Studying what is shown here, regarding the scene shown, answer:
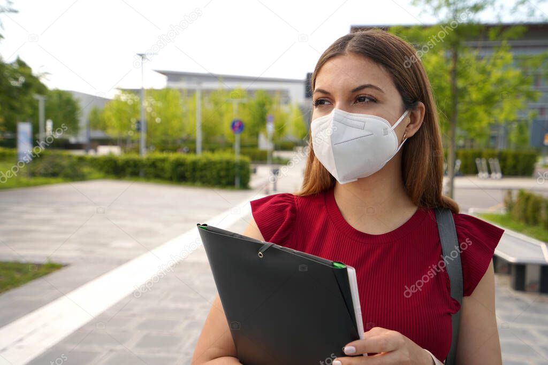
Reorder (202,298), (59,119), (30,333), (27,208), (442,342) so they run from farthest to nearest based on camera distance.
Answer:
1. (59,119)
2. (27,208)
3. (202,298)
4. (30,333)
5. (442,342)

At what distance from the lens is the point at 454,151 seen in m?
8.07

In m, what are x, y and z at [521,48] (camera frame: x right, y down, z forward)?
(11.76, -6.36, 21.22)

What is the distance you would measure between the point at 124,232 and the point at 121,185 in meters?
9.99

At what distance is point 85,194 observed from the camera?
14.5 metres

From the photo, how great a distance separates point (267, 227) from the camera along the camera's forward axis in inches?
51.4

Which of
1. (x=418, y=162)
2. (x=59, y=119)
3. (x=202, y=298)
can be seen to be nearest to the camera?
(x=418, y=162)

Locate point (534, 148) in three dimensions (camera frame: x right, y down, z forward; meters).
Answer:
(15.90, -2.09, 27.28)

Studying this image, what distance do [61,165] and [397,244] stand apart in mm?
20147

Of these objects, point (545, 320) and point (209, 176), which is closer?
point (545, 320)

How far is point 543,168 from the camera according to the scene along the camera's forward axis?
2717 centimetres

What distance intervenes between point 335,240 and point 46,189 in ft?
53.4

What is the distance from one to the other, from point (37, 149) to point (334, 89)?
69.4ft

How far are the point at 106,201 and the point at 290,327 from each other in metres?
12.7

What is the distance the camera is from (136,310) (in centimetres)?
450

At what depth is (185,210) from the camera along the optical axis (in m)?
11.2

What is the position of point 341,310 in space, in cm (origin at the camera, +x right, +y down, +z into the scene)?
(14, 26, 89)

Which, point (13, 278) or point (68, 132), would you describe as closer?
point (13, 278)

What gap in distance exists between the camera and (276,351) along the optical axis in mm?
1049

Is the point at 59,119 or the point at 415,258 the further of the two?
the point at 59,119

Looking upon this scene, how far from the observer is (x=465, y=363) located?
1.26 metres

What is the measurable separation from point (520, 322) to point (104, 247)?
5.85 metres

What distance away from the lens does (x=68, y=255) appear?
664 cm
